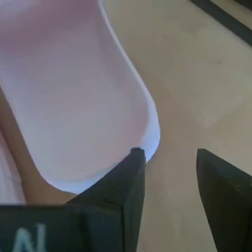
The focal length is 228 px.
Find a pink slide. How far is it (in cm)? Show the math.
Position in the image: (61, 92)
Edges: (9, 103), (120, 46)
Size in the image = sqrt((120 - 9)^2 + (103 - 46)^2) = 125 px
Physical size ≈ 9.0 cm
Depth = focal length * physical size / size in the image = 228 * 9.0 / 125 = 16.4 cm
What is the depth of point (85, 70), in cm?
16.8
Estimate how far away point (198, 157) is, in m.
0.102
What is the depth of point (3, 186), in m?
0.125
